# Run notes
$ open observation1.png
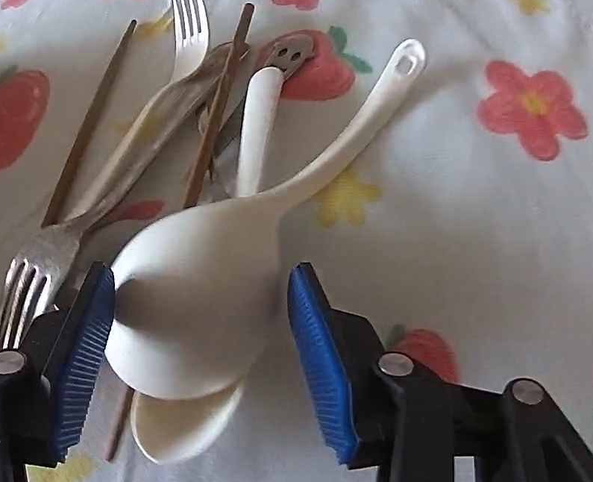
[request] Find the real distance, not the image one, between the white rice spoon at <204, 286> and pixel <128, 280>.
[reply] 2.2 cm
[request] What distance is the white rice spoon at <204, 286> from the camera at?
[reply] 12.2 cm
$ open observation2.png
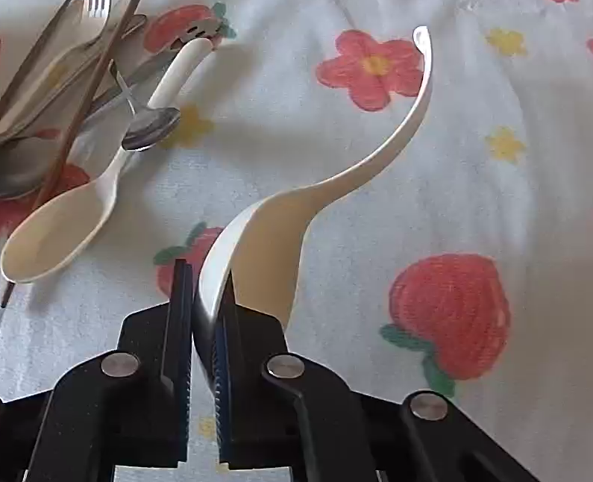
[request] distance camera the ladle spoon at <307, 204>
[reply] 14.9 cm
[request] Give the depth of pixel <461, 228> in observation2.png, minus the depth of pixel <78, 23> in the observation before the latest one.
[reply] -5.3 cm
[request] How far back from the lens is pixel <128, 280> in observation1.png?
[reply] 12.4 cm
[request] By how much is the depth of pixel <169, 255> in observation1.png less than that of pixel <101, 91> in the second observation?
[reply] 9.2 cm
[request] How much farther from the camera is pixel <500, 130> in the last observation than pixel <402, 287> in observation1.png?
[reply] 4.7 cm
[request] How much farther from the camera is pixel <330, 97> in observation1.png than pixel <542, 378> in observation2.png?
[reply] 3.7 cm
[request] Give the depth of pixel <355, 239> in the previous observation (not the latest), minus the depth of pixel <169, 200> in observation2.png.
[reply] -2.8 cm
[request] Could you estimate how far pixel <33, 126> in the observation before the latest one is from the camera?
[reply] 19.6 cm
